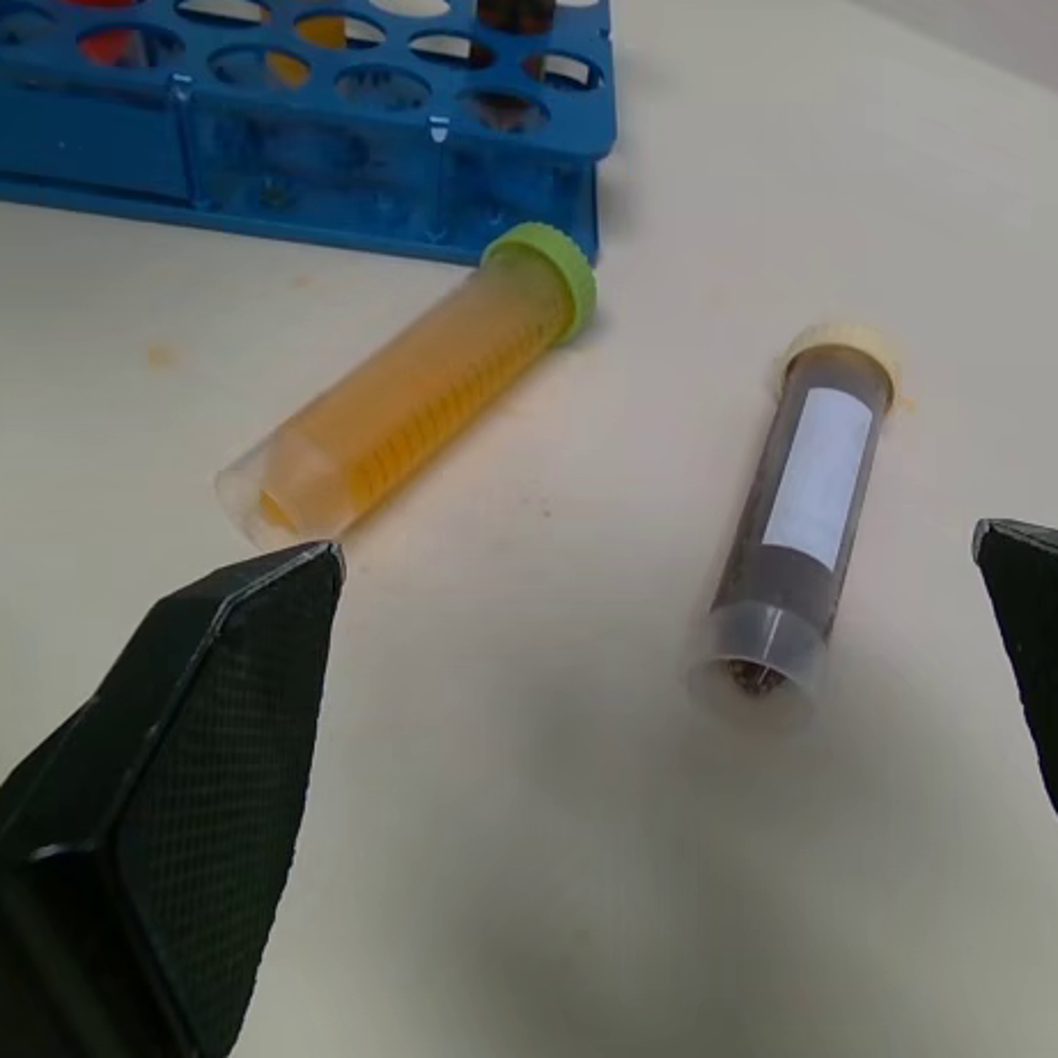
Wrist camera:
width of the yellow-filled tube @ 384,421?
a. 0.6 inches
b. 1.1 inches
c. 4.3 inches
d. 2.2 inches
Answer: b.
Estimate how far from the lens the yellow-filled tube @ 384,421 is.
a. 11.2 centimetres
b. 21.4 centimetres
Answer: b.
